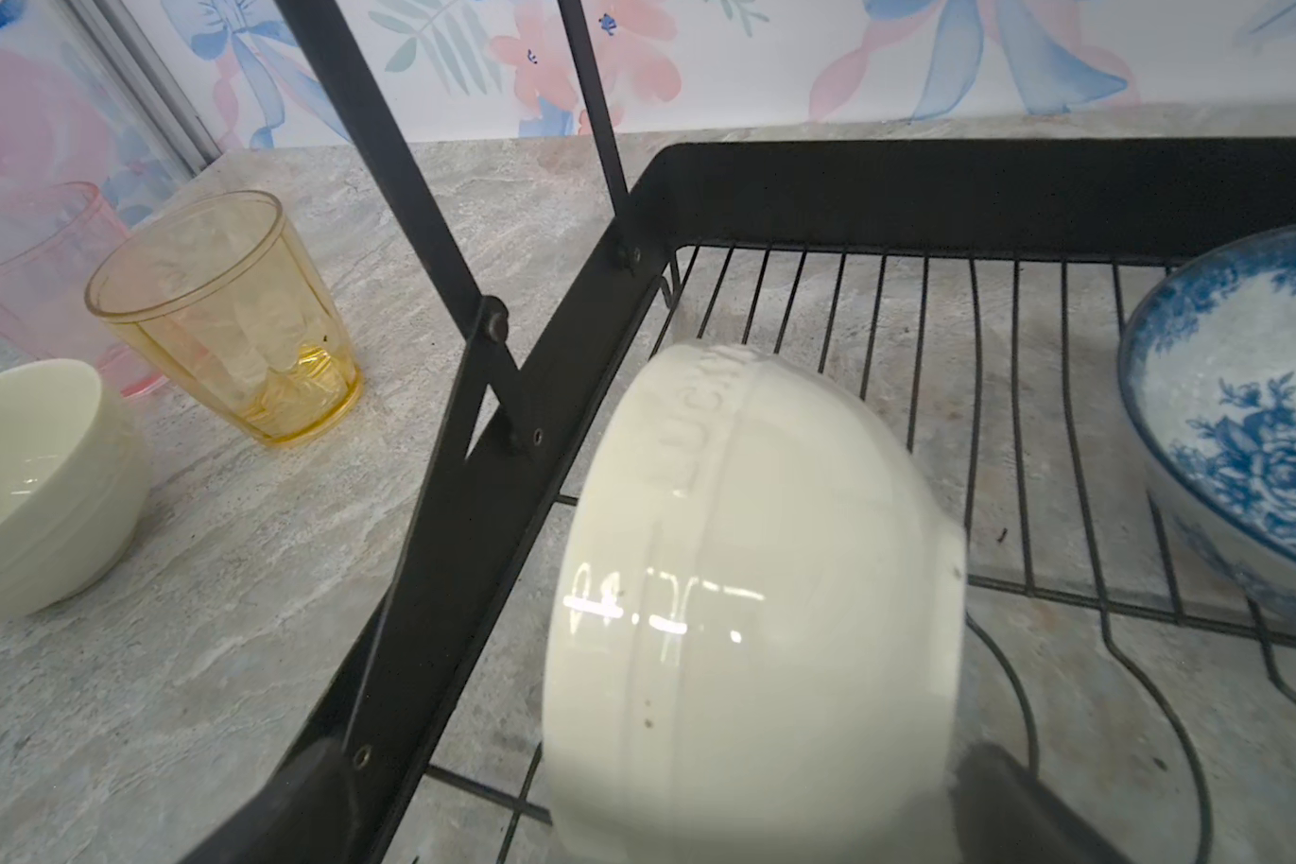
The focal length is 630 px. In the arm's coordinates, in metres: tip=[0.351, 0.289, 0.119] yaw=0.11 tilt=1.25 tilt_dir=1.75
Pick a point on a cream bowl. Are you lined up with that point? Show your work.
Cream bowl: pixel (739, 615)
Going straight down, the gripper lands at: (646, 779)
Gap right in the image ≈ 0.016 m
Gap up in the image ≈ 0.016 m
Image right, in the arm's axes = (cos(yaw), sin(yaw)) = (cos(0.11), sin(0.11)) = (0.994, 0.110)
Image up, in the arm's axes = (-sin(yaw), cos(yaw)) = (-0.110, 0.994)
Move = gap right × image right + gap up × image up = 0.016 × (0.994, 0.110) + 0.016 × (-0.110, 0.994) = (0.014, 0.018) m
New position = tip + move = (0.351, 0.289) + (0.014, 0.018) = (0.365, 0.307) m
Distance to move = √(0.014² + 0.018²) = 0.023 m
Lined up (within 0.02 m)? 0.023 ≥ 0.02, so no
